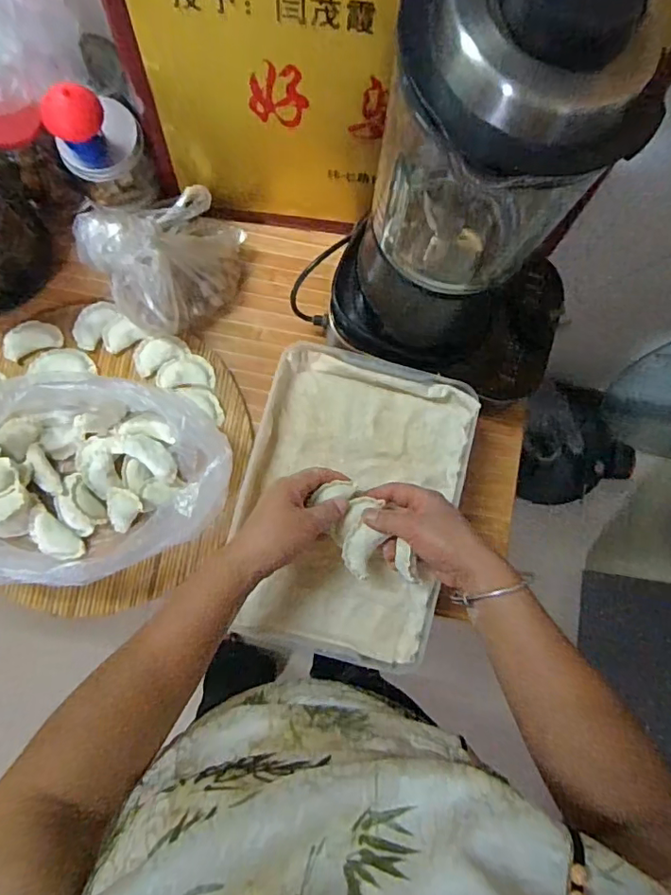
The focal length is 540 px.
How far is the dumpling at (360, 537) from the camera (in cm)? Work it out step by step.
Edge pixels: (364, 496), (361, 579)
Real size ≈ 7.9 cm
Size in pixels = √((364 - 361)² + (579 - 496)²) = 83 px
Depth = focal length · real size / size in pixels = 540 · 7.9 / 83 = 51.4 cm
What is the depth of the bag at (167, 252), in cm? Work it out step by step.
Edge pixels: (74, 241), (243, 241)
Real size ≈ 19.0 cm
Size in pixels = 243 - 74 = 169 px
Depth = focal length · real size / size in pixels = 540 · 19.0 / 169 = 60.7 cm
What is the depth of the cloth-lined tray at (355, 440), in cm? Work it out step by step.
Edge pixels: (380, 361), (312, 653)
Real size ≈ 31.7 cm
Size in pixels = √((380 - 312)² + (653 - 361)²) = 300 px
Depth = focal length · real size / size in pixels = 540 · 31.7 / 300 = 57.1 cm
